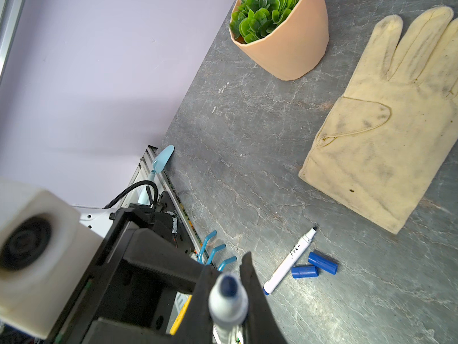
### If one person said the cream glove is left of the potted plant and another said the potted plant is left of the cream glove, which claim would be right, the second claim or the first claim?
The second claim

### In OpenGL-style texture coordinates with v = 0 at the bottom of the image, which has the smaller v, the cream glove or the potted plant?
The cream glove

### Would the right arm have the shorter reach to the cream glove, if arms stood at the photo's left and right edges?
Yes

